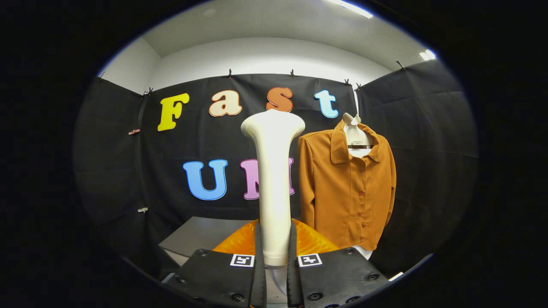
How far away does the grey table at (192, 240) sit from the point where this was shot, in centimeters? 36 cm
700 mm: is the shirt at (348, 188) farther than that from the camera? Nope
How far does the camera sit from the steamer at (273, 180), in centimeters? 13 cm
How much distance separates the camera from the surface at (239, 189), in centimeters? 90 cm
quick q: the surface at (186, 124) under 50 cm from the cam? Nope
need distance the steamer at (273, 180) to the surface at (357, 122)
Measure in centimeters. 48 cm
